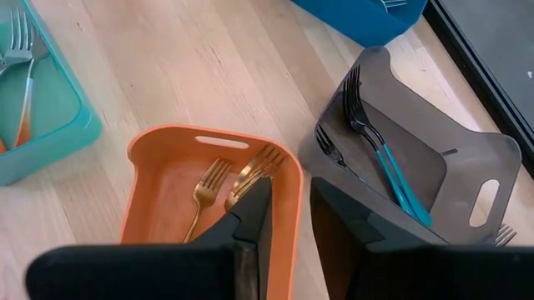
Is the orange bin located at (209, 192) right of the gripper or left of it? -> left
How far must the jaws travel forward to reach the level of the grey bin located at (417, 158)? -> ~0.221 m
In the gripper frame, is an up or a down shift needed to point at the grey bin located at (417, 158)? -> down
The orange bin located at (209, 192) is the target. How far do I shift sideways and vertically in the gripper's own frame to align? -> left by 0.070 m, then down by 0.087 m
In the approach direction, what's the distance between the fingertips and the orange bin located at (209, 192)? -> ~0.155 m
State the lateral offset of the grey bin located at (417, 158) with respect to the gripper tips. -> right by 0.182 m
